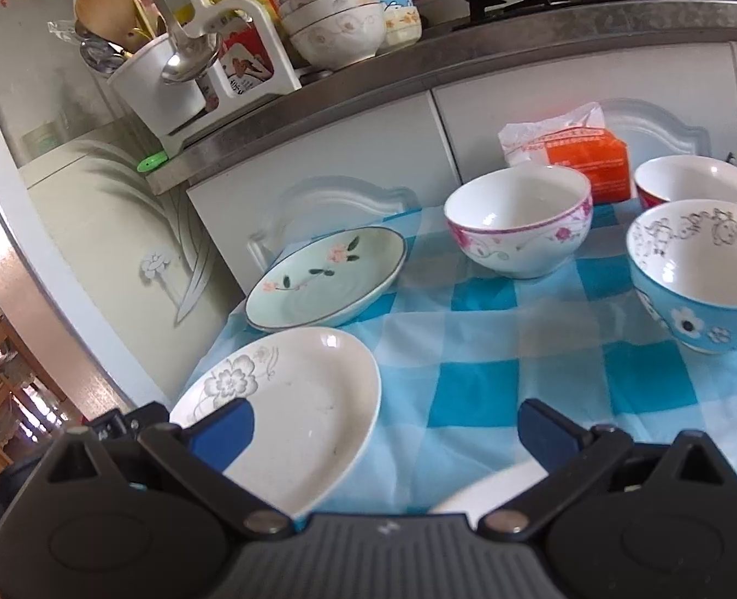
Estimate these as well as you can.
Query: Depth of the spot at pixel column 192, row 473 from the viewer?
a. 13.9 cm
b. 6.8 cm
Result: b
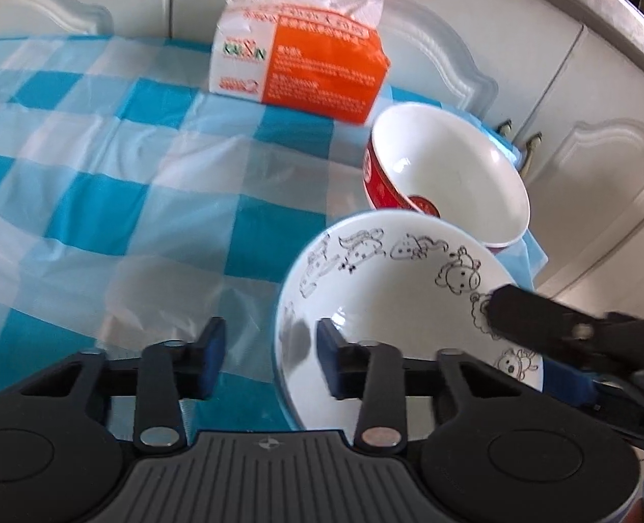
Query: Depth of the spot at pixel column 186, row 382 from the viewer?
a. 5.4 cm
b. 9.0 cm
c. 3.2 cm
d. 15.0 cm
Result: b
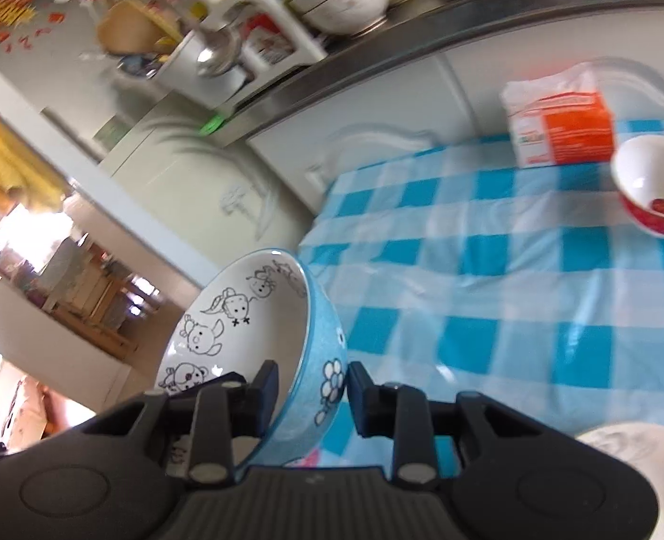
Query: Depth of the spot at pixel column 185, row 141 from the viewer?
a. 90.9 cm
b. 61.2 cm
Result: b
